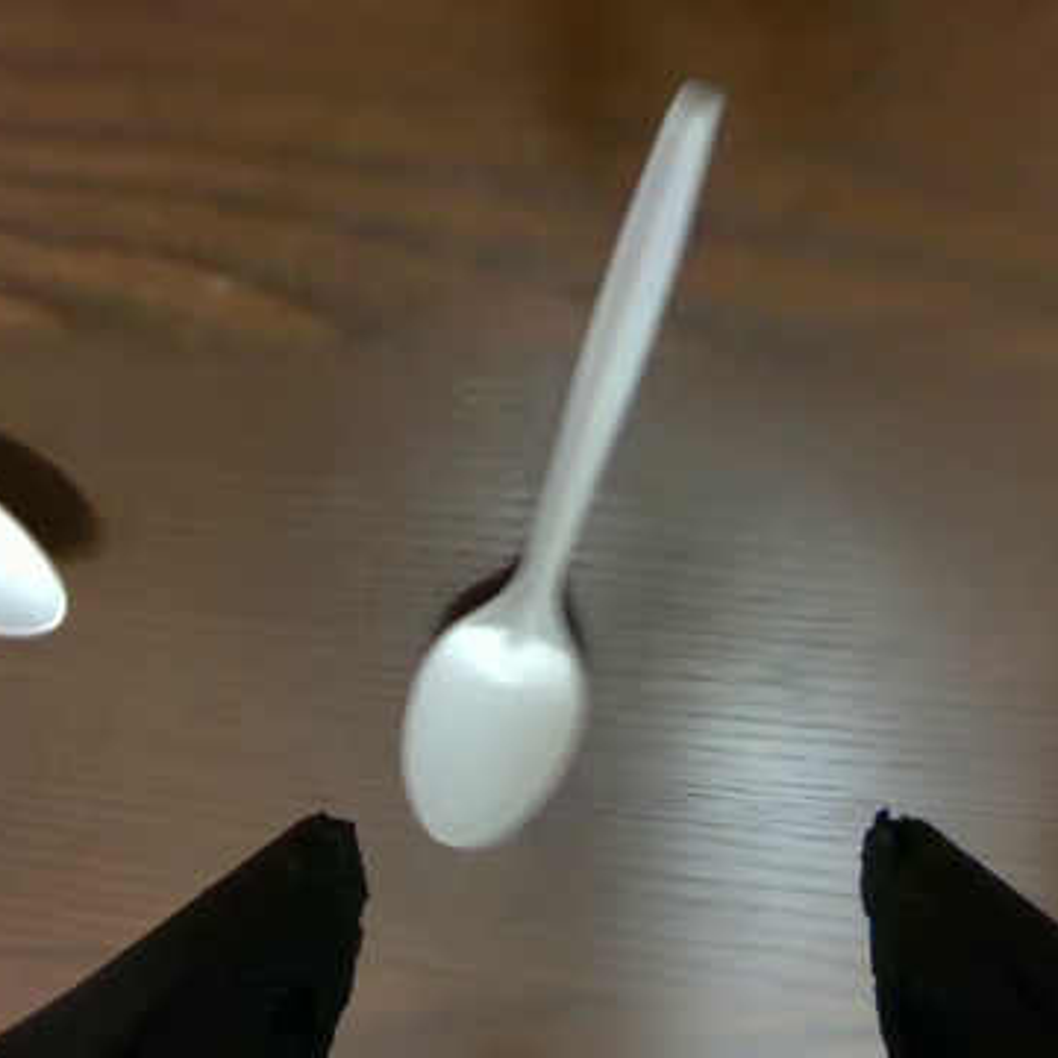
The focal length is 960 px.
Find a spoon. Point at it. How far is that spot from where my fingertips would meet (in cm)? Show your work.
Where the fingertips would meet: at (590, 868), depth ≈ 9.5 cm
Spoon: at (498, 692), depth ≈ 21.1 cm
Forward = object depth − fingertip depth = 21.1 − 9.5 = 11.6 cm
Right of the fingertips ≈ -2.2 cm
Down from the fingertips ≈ 0.2 cm
Total distance = √(forward² + right² + down²) = √(11.6² + (-2.2)² + 0.2²) = 11.8 cm
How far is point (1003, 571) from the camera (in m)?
0.201
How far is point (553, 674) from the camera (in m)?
0.208
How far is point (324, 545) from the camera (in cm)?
21.2
